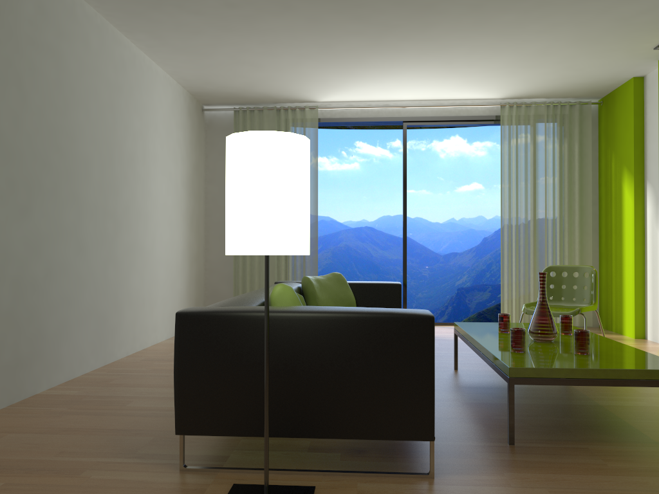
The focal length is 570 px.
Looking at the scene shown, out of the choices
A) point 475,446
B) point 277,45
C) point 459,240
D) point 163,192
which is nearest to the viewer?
point 475,446

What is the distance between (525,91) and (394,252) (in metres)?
6.99

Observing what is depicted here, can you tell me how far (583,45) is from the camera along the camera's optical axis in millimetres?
4877

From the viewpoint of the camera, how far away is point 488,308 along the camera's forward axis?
41.2ft

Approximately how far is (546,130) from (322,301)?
3860 mm

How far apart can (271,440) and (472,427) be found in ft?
3.23

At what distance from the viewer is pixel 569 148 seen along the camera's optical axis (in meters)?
6.52

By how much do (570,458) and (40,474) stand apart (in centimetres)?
213

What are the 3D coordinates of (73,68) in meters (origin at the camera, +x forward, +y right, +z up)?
(3.88, -1.74, 1.21)

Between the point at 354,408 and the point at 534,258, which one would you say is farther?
the point at 534,258

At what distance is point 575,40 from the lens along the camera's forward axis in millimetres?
4761

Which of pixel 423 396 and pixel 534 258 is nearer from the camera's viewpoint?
pixel 423 396

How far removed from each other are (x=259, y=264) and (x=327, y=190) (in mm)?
6361

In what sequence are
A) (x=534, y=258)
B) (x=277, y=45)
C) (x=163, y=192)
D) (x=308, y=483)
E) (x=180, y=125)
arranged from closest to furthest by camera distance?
1. (x=308, y=483)
2. (x=277, y=45)
3. (x=163, y=192)
4. (x=180, y=125)
5. (x=534, y=258)

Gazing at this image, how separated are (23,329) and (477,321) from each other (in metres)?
10.7

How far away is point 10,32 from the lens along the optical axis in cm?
320

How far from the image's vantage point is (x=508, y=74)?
5687 millimetres

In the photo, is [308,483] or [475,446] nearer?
[308,483]

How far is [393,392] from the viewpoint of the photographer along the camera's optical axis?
7.06ft

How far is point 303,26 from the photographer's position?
4473mm

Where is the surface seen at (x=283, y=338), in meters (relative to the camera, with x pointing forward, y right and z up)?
(2.19, -0.18, -0.35)

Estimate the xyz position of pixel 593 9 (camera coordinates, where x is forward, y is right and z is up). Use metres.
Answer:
(4.16, 1.92, 1.73)

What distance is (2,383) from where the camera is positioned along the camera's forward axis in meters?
3.13
